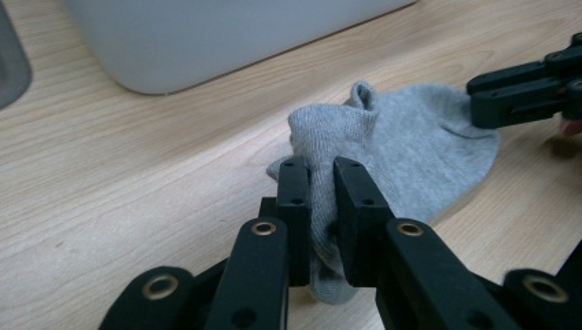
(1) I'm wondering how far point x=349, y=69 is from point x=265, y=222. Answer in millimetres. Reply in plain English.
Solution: It comes to 172 mm.
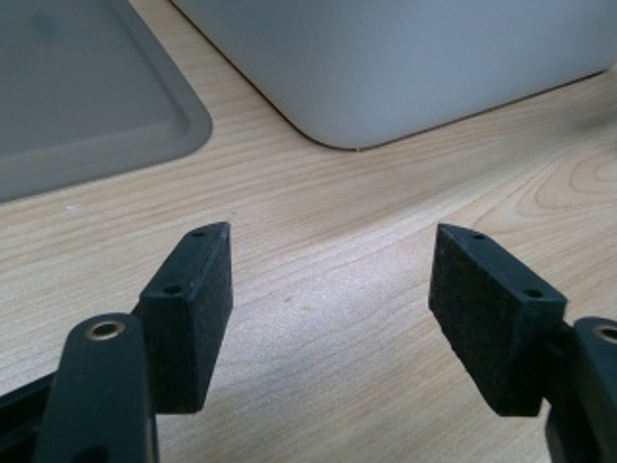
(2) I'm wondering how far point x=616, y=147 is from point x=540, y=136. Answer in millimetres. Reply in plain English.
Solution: It comes to 48 mm.
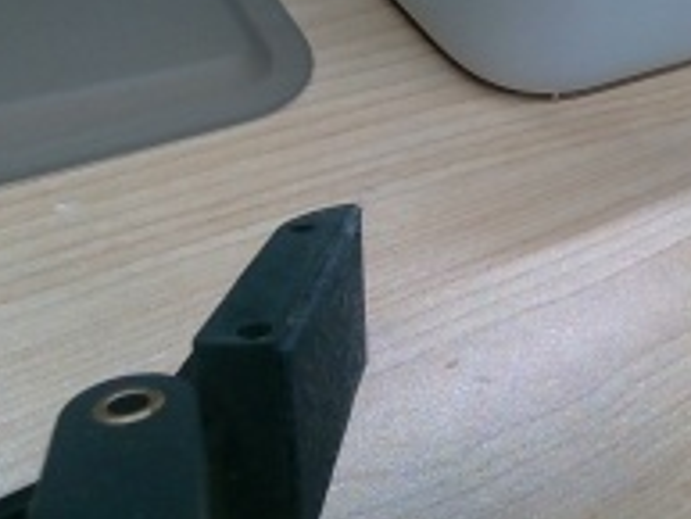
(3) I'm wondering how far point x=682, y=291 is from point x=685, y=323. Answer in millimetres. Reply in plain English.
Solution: It comes to 9 mm.
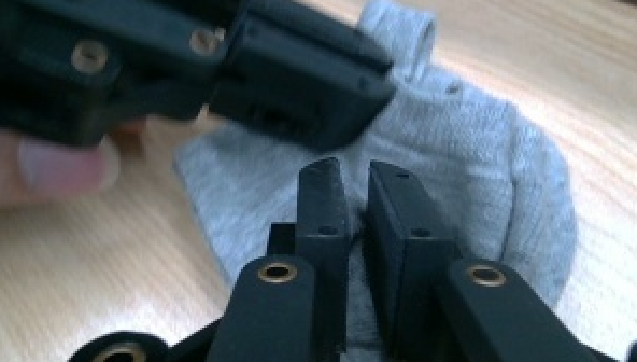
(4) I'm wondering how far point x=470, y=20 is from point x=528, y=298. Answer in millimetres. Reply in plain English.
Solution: It comes to 114 mm.
